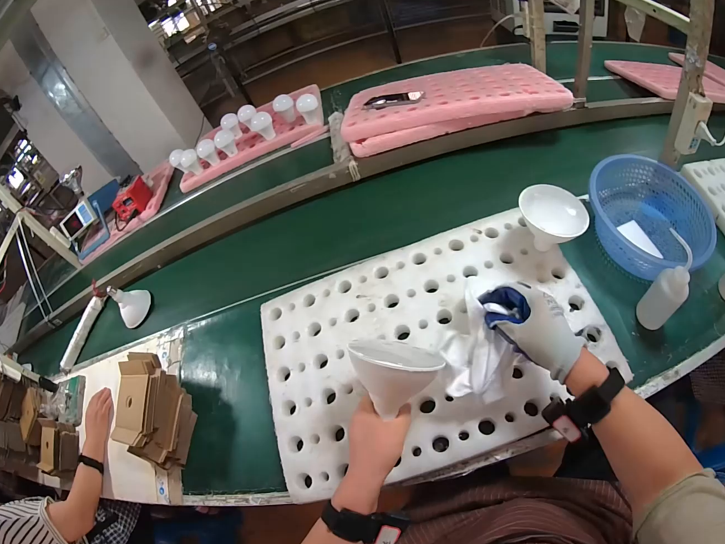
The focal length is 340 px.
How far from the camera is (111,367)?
74.1 cm

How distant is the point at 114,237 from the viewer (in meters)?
1.074

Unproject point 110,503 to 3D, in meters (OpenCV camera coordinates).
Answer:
(-0.736, 0.628, 0.593)

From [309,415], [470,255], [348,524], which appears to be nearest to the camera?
[348,524]

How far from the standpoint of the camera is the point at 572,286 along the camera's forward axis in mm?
480

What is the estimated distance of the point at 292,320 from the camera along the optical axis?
0.594 metres

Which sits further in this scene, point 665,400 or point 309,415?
point 665,400

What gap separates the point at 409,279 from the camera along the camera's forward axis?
57.1cm

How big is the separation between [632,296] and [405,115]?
57.2 cm

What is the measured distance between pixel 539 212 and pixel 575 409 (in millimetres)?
297

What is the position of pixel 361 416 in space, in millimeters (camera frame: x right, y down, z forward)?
(-3, 168, 373)

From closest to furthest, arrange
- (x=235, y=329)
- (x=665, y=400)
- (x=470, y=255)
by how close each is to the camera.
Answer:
(x=470, y=255) → (x=235, y=329) → (x=665, y=400)

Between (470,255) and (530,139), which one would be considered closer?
(470,255)

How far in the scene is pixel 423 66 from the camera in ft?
3.663

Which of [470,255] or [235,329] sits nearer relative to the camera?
[470,255]

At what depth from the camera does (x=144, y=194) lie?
3.431ft

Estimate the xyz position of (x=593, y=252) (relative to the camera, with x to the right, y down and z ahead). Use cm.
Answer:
(42.9, -4.4, 53.1)

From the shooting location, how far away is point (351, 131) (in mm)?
723

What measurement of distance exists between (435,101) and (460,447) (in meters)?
0.685

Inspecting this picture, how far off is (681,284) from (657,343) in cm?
12.6

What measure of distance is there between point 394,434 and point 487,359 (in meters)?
0.145

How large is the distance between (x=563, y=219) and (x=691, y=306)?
1.076 feet

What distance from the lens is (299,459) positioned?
452 millimetres
